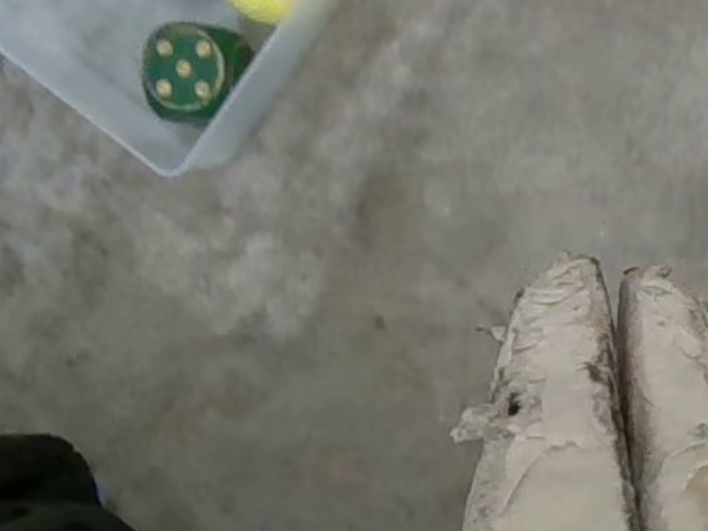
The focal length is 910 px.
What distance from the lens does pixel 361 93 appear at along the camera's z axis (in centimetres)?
57.4

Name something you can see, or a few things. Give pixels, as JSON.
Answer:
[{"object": "clear box", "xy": [246, 108]}]

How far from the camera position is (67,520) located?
39.7 cm

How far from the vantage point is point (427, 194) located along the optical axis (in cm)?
56.5

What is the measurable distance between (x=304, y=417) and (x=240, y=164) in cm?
16.2

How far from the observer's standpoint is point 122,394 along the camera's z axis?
0.61m

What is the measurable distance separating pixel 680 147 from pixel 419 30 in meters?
0.17

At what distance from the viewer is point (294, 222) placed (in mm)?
584

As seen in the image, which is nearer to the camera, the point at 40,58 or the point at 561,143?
the point at 561,143

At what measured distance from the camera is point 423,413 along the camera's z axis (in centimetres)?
56.5

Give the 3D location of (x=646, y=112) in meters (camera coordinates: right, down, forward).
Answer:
(0.176, -0.093, 0.534)

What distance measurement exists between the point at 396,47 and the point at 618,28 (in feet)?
0.44

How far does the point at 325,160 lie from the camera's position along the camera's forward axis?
1.901 ft

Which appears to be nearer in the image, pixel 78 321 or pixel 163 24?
pixel 163 24

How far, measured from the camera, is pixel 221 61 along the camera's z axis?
53.8 centimetres

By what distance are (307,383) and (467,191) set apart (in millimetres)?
157

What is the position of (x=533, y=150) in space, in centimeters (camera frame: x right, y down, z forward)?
(10.9, -7.0, 55.0)
